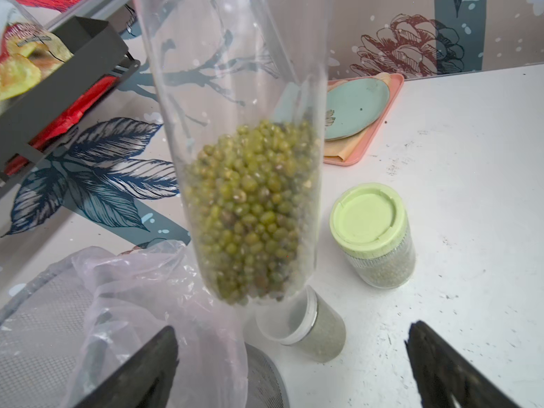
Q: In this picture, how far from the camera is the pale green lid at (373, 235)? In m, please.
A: Approx. 0.230 m
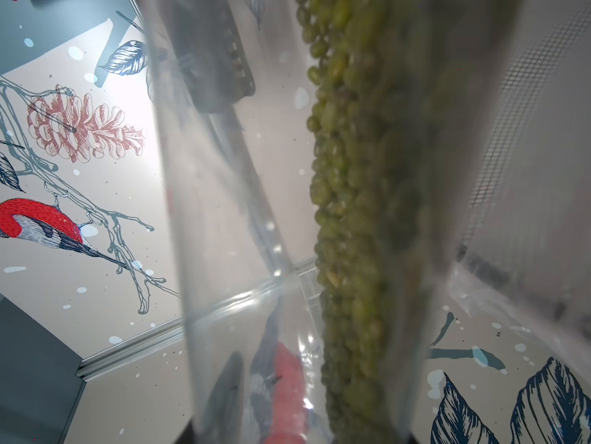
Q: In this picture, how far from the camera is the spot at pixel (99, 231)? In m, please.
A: Approx. 0.487 m
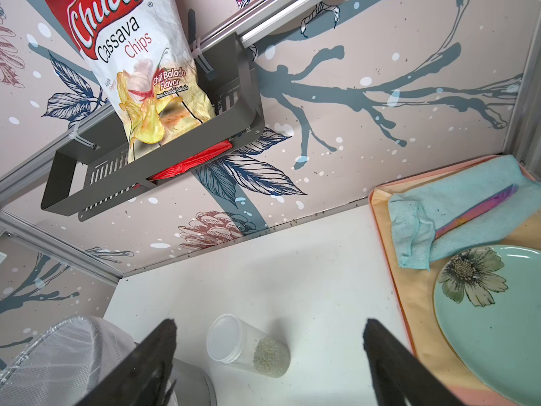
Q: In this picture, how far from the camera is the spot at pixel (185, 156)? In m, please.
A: Approx. 0.304 m
